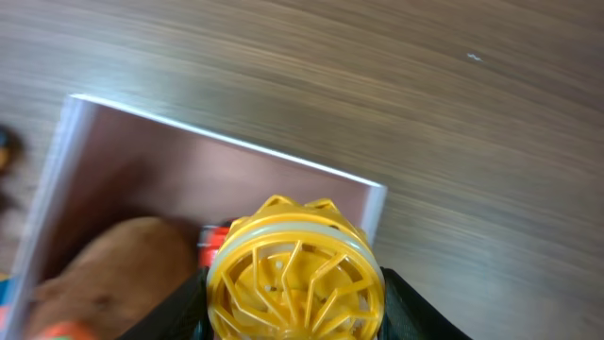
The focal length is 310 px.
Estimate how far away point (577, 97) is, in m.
0.28
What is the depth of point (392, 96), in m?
0.28
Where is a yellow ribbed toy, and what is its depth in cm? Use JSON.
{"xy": [296, 279], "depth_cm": 8.1}
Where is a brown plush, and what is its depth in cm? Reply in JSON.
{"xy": [135, 263], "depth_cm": 20.0}
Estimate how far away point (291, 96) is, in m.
0.27
